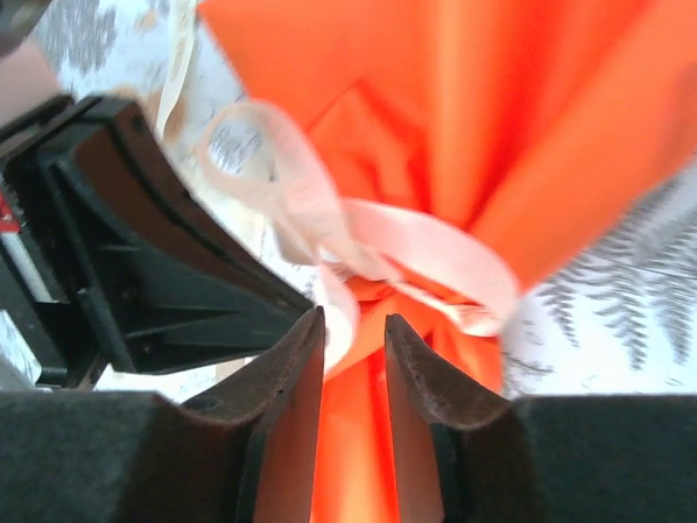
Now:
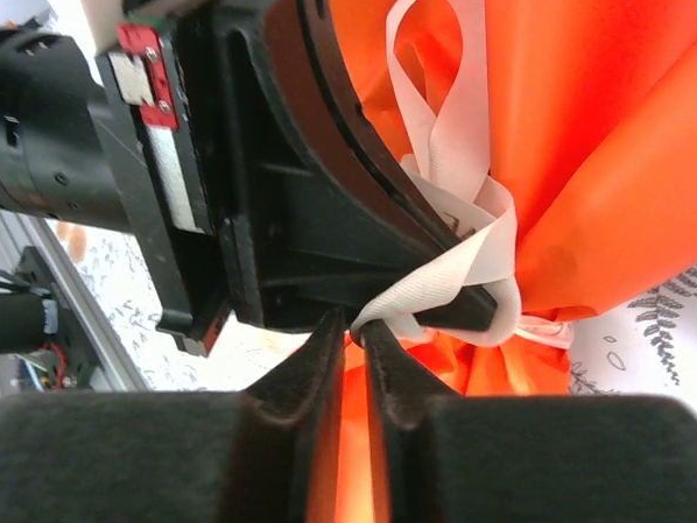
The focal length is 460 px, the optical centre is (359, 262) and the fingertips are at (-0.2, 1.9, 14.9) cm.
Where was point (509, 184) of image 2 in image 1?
[448, 198]
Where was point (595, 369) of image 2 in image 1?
[518, 347]
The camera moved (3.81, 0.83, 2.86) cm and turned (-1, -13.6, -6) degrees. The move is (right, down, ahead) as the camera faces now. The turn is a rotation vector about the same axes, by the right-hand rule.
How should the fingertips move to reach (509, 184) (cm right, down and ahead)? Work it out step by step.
Same point in image 1: (448, 198)
Lens distortion: small
With the camera's turn undone = (448, 198) rotated by (1, 13.6, 6) degrees = (577, 201)
Shift in x = 577 - 509 = 68 px
Pixels from centre = 577 - 359 = 218 px
Depth = (focal length * move right - pixels from centre * move ahead) / shift = (460 * 3.81 - 218 * 2.86) / 68 = (1752.6 - 623.48) / 68 = 1129.12 / 68 = 16.6 cm
Right of the camera = (x - centre x) * depth / focal length = (509 - 359) * 16.6 / 460 = 5.4 cm
Down from the camera = (y - centre y) * depth / focal length = (184 - 262) * 16.6 / 460 = -2.8 cm
From the fingertips = (right, down, depth) - fingertips = (5.4, -2.8, 16.6) - (-0.2, 1.9, 14.9) = (5.6, -4.7, 1.7) cm
Between the fingers? no
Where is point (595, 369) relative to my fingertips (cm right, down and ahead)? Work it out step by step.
Same point in image 1: (518, 347)
Lens distortion: small
With the camera's turn undone = (518, 347) rotated by (1, 13.6, 6) degrees = (642, 372)
Shift in x = 642 - 595 = 47 px
Pixels from centre = 642 - 359 = 283 px
Depth = (focal length * move right - pixels from centre * move ahead) / shift = (460 * 3.81 - 283 * 2.86) / 47 = (1752.6 - 809.38) / 47 = 943.22 / 47 = 20.1 cm
Right of the camera = (x - centre x) * depth / focal length = (595 - 359) * 20.1 / 460 = 10.3 cm
Down from the camera = (y - centre y) * depth / focal length = (369 - 262) * 20.1 / 460 = 4.7 cm
From the fingertips = (right, down, depth) - fingertips = (10.3, 4.7, 20.1) - (-0.2, 1.9, 14.9) = (10.5, 2.8, 5.2) cm
Between the fingers? no
